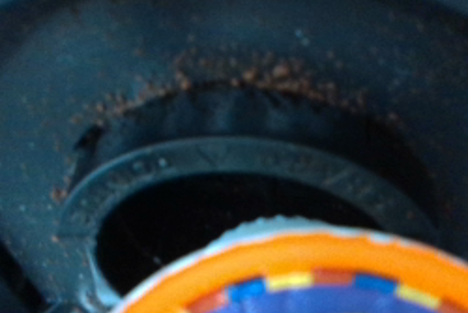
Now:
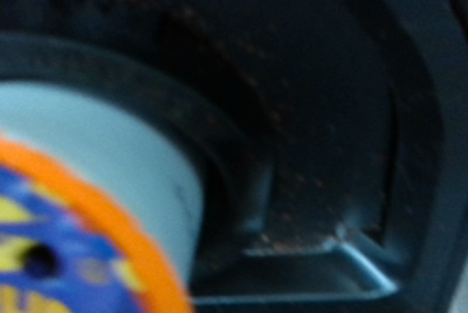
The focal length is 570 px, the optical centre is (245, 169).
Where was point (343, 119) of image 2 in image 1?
out of view
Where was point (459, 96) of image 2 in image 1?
out of view
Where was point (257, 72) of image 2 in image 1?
[440, 167]
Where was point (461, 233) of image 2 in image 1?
out of view
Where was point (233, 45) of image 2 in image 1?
[424, 144]
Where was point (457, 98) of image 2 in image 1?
out of view
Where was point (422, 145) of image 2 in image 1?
out of view
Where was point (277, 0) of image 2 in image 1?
out of view
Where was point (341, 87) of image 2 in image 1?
out of view
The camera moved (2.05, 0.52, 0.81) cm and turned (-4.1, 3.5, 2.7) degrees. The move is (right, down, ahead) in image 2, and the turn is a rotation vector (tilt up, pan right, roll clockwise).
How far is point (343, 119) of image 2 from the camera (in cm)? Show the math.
Match in image 1: out of view, so can't triangulate
Estimated depth ~ 7.9 cm
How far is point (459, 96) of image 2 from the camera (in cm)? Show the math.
Match in image 1: out of view, so can't triangulate
Estimated depth ~ 6.4 cm
